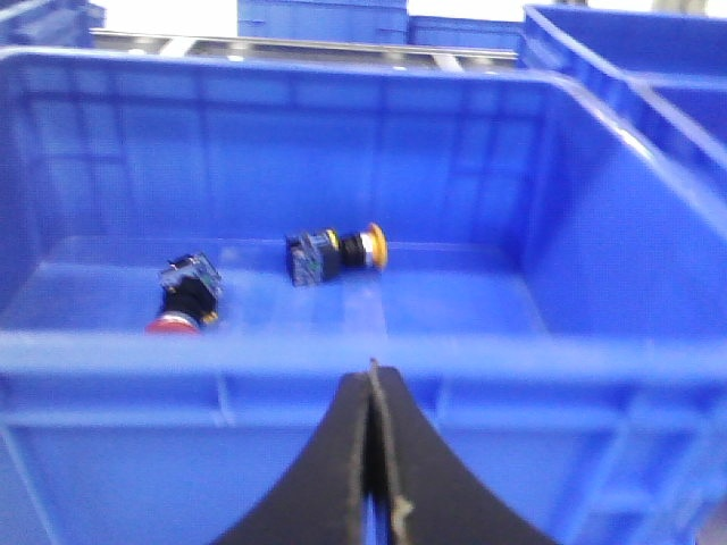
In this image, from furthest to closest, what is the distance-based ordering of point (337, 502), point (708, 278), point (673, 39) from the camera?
point (673, 39)
point (708, 278)
point (337, 502)

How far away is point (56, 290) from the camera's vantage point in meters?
0.418

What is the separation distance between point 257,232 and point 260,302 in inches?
3.29

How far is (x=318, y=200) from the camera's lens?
1.521ft

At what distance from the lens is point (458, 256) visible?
48.3cm

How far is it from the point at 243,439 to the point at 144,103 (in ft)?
1.030

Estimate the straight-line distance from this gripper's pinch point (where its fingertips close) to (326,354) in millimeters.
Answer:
46

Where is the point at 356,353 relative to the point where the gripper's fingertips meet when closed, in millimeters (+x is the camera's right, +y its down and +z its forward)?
(-4, -5, 45)

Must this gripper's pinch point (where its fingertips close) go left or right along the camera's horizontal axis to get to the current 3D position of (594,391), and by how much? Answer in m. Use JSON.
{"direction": "right", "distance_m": 0.072}

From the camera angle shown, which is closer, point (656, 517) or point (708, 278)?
point (656, 517)

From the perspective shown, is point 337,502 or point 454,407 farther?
point 454,407

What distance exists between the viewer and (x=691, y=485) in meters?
0.215

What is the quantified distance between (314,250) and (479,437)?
0.851 ft

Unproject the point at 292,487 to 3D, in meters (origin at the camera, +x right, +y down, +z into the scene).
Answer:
(-0.010, 0.030, 0.074)

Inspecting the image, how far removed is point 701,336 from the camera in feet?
0.832

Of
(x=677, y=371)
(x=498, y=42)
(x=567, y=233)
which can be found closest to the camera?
(x=677, y=371)

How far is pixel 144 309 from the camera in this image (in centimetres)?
40.4

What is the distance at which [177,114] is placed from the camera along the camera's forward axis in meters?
0.419

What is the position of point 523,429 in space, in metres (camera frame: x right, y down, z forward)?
(0.053, 0.058, 0.190)

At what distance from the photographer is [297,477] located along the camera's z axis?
0.077 m

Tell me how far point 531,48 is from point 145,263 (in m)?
0.456

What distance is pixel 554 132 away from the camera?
1.360 ft

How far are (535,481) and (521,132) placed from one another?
0.298 m

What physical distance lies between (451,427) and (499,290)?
0.905 feet

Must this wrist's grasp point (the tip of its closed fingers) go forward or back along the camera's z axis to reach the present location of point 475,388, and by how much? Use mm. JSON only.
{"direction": "forward", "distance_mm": 59}

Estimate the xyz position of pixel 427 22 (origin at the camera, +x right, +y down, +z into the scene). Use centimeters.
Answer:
(14.1, -56.9, 133.4)

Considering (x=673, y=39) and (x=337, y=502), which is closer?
(x=337, y=502)
